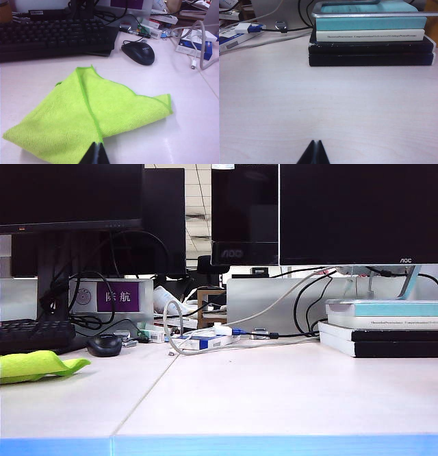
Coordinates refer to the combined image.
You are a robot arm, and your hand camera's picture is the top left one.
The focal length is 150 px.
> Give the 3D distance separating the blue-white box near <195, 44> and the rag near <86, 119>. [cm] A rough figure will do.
42 cm
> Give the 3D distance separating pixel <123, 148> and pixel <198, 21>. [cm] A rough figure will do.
38 cm
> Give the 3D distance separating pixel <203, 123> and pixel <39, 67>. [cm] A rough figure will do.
35 cm
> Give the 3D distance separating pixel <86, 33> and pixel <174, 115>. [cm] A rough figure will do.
30 cm
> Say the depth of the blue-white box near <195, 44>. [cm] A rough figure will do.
48 cm
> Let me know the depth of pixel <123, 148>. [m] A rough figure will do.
0.22 m
